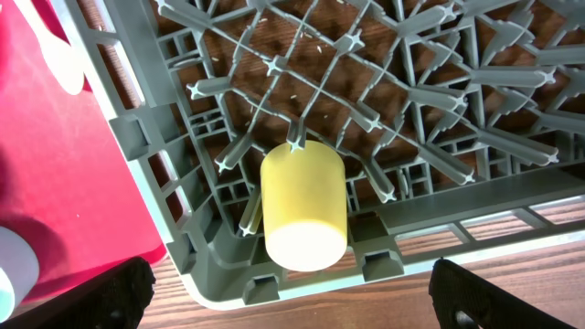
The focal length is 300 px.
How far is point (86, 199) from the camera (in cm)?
32.3
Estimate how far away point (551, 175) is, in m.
0.262
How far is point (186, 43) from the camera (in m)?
0.263
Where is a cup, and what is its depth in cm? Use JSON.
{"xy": [302, 201], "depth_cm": 20.4}
